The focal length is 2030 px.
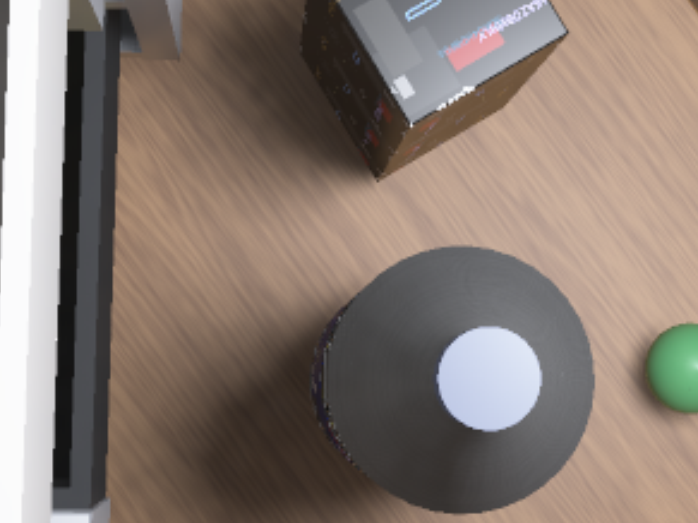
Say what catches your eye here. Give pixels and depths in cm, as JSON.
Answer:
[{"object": "box", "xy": [425, 25], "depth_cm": 70.8}, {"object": "ball", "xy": [689, 368], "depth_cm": 86.2}, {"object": "bottle", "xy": [454, 380], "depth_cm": 58.5}]

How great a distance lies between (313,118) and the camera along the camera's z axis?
2.954ft

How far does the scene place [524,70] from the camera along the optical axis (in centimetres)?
75.9

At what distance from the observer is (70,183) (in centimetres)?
87.5

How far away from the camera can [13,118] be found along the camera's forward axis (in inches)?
22.13

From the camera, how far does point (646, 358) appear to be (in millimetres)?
881

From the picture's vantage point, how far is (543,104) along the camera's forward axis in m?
0.906

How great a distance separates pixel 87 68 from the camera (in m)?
0.800
